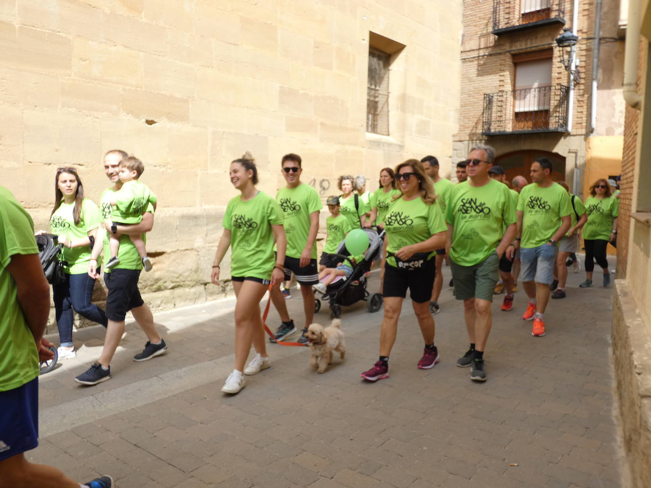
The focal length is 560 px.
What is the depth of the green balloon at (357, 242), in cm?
697.3
